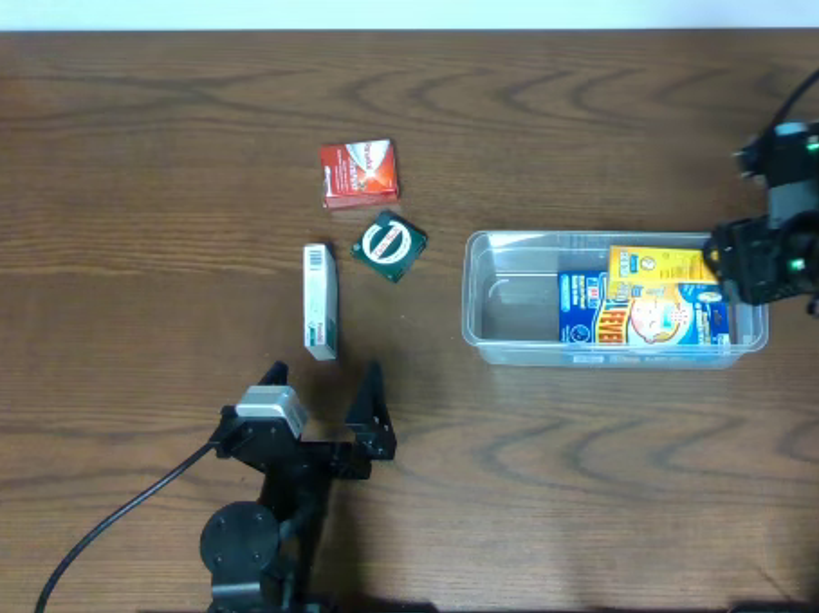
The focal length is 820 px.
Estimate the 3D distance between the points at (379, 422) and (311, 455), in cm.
7.5
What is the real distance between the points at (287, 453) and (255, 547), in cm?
11.1
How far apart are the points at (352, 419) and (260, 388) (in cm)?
10.4
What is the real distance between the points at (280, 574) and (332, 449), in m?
0.110
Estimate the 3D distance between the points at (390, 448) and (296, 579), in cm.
13.3
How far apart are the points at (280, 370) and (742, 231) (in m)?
0.431
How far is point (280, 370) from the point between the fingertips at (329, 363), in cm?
4.8
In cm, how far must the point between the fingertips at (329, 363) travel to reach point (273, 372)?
5.0
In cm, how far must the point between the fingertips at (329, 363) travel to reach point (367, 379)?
5.5
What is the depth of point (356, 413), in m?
0.694
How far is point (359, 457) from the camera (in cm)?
72.1
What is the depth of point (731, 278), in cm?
65.4
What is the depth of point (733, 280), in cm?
65.5
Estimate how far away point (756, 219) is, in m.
0.637
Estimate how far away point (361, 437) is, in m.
0.703
